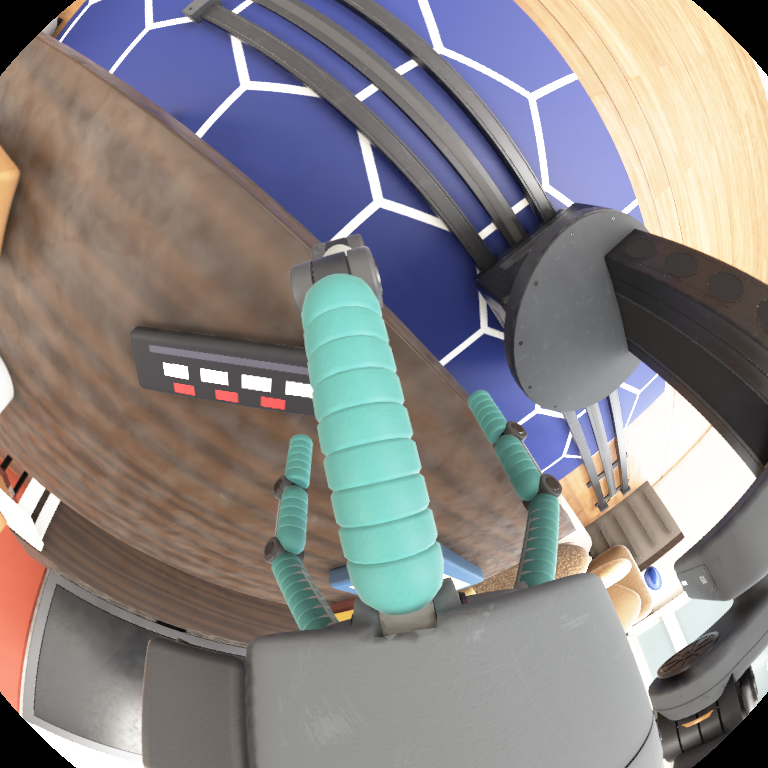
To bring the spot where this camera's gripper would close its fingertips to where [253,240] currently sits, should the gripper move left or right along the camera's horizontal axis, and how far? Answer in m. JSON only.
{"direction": "left", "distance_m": 0.075}

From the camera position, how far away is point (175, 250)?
146mm

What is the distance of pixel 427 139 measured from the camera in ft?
1.444

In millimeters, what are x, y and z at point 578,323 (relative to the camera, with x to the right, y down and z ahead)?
(349, -109, 447)

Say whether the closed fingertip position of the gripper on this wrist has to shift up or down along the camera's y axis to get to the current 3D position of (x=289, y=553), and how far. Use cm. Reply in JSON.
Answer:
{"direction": "down", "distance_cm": 8.9}

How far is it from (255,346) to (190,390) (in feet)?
0.221

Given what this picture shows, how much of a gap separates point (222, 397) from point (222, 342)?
0.146 ft

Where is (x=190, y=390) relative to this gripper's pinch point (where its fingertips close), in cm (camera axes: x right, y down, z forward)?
(-14.1, 0.9, 1.4)

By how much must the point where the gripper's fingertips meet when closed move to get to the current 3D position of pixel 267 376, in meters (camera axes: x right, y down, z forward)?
(-0.076, -0.001, 0.016)

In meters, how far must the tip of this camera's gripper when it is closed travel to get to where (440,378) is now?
0.071

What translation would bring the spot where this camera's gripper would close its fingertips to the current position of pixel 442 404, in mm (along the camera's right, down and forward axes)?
(53, 21, 68)

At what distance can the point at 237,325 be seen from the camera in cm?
18.3

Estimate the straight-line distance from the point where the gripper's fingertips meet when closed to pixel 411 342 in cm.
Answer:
5.5

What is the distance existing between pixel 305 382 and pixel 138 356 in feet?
0.438

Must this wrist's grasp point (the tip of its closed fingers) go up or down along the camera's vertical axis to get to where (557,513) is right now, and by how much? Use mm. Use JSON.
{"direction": "down", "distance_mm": 64}

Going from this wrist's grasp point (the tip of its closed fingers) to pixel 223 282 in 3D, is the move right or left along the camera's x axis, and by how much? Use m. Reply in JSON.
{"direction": "left", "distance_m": 0.100}

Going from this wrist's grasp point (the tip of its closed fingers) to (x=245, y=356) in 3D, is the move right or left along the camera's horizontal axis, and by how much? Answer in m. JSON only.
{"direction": "left", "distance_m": 0.088}

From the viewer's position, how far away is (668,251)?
273 mm

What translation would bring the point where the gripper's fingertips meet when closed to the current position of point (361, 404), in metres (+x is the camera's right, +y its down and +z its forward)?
(0.001, 0.007, -0.131)

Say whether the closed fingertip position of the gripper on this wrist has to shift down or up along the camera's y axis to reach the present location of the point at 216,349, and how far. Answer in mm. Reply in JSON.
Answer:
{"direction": "up", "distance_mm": 19}
